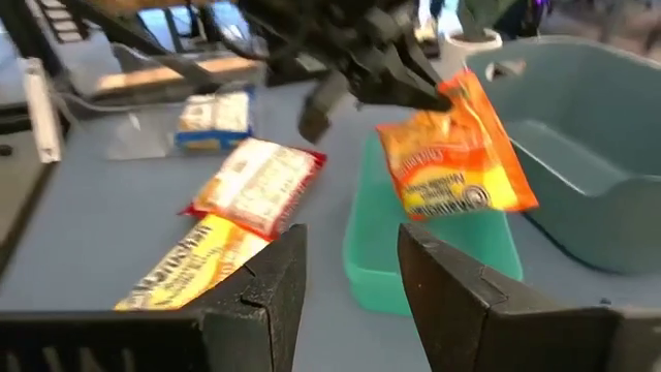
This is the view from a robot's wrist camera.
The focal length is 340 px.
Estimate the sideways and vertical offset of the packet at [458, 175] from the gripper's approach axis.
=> right 0.099 m, then down 0.037 m
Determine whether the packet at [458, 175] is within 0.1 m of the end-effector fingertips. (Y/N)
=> N
